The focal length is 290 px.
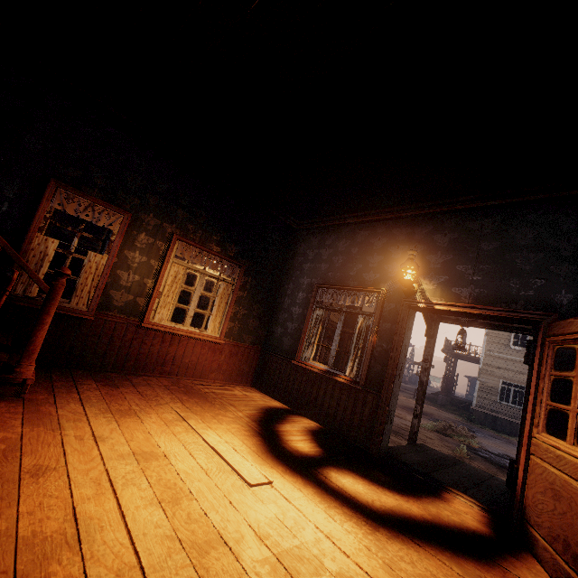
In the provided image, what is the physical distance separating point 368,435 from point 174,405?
2804 mm

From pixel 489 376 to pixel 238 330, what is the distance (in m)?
21.6

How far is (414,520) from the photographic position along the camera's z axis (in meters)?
2.64

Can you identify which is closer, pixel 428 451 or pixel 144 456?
pixel 144 456

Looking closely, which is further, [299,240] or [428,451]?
[299,240]

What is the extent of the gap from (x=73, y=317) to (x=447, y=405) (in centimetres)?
2710

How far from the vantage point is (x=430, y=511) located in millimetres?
2906

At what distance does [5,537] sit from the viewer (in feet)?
4.63

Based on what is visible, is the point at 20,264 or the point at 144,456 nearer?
the point at 144,456

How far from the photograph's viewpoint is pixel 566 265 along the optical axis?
3.30m

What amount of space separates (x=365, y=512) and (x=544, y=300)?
3.04 meters

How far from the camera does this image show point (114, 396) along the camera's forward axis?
3.59 meters

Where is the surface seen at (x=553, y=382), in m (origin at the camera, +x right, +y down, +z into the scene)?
(2.72, 0.96, 2.97)

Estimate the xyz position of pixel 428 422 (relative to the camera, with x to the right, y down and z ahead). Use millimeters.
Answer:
(7152, 6828, 14812)

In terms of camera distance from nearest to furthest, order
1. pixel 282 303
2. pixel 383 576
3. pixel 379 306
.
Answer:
1. pixel 383 576
2. pixel 379 306
3. pixel 282 303

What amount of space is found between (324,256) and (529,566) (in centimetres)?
490

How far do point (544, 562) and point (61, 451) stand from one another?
13.3 feet

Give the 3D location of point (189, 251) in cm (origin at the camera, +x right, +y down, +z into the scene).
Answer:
(-180, -68, 522)

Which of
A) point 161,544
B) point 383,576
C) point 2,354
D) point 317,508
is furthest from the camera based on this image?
point 2,354

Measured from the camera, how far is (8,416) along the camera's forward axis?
8.14 ft

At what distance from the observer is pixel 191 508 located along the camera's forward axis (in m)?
1.99

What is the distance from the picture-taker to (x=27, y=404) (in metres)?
2.79

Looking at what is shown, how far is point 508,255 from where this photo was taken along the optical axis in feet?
12.2
